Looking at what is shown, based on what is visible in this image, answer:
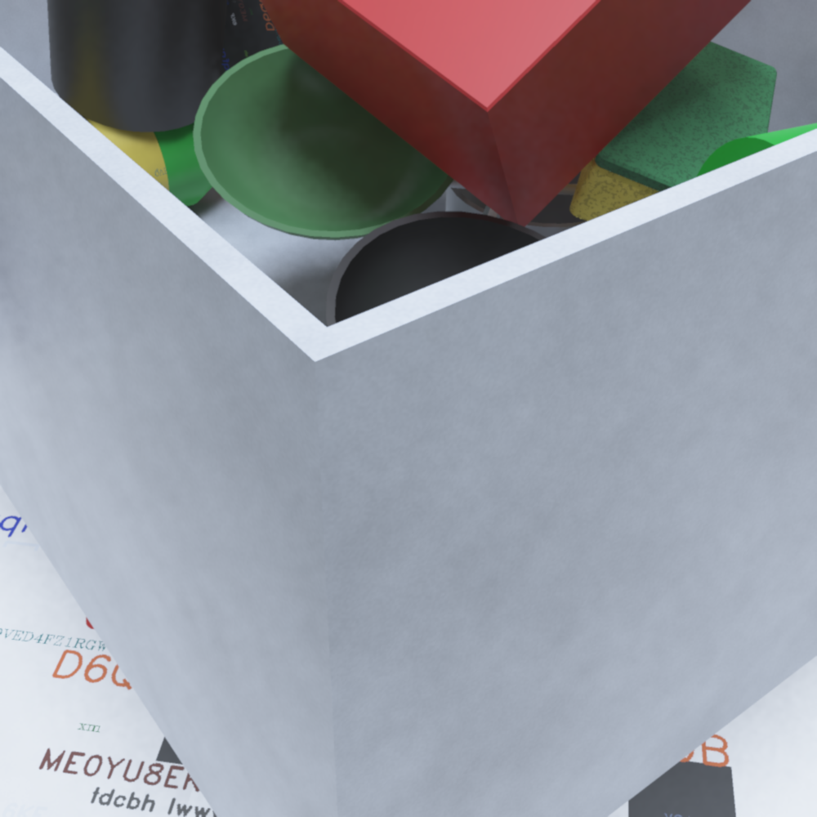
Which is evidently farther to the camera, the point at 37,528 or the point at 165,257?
the point at 37,528

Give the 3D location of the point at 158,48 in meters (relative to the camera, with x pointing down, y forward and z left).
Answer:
(-0.172, 0.516, 0.119)

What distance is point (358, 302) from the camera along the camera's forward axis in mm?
387

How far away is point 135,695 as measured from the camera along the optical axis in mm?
365

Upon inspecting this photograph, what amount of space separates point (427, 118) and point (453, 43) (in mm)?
44

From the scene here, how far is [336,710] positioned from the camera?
0.201m

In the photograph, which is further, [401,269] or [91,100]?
[91,100]

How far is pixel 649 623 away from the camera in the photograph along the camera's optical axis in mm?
272

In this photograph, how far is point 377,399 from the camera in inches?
6.32

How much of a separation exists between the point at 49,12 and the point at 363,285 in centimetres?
25.7

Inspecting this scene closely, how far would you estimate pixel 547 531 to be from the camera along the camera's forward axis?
21.4cm

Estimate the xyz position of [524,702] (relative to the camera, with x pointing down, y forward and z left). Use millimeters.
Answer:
(68, 251, -27)

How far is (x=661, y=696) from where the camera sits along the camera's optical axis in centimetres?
30.6

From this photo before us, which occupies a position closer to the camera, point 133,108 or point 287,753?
point 287,753

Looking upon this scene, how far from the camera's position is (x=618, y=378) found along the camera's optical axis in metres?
0.199

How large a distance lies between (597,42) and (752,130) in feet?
0.381

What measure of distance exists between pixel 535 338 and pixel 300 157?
0.315m
